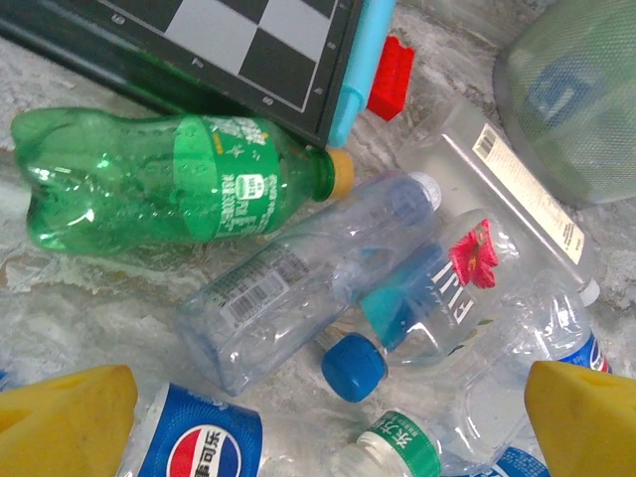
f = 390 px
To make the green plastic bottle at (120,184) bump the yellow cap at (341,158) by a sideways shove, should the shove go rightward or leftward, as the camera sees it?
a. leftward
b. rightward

b.

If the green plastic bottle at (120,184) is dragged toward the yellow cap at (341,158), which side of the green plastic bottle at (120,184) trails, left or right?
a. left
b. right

a.

